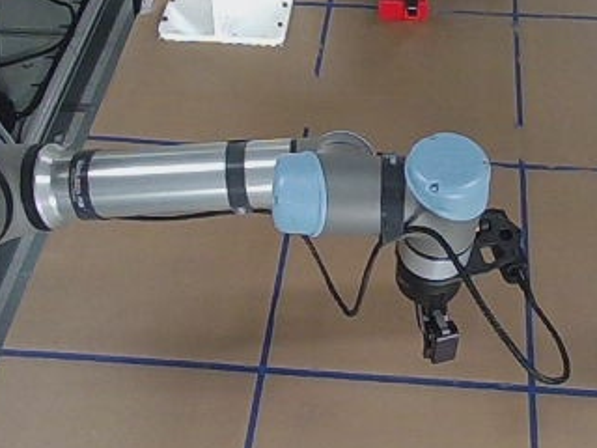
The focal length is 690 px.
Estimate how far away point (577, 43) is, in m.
1.420
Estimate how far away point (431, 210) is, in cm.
60.1
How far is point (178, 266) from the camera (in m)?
1.125
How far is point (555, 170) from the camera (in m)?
1.233
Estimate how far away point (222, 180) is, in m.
0.725
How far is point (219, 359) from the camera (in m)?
1.032
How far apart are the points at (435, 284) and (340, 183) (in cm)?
17.6
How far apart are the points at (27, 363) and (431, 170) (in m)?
0.778
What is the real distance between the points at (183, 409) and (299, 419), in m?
0.168
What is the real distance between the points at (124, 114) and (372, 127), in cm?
47.1
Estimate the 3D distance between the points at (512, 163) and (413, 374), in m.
0.426
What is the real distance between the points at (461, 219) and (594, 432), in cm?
53.6
